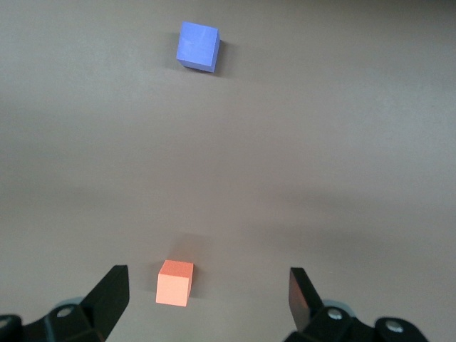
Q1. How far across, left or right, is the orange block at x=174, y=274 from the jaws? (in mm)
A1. Left 92 mm.

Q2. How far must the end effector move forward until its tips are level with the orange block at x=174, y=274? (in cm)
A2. 35.2 cm.

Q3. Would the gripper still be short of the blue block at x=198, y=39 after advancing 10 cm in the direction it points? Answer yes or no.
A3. Yes.

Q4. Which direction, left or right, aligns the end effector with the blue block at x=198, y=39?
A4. Left.

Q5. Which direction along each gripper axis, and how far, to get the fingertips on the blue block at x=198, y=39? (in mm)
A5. Left 37 mm, up 242 mm and forward 315 mm.

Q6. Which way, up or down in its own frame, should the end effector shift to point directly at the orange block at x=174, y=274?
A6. Down.

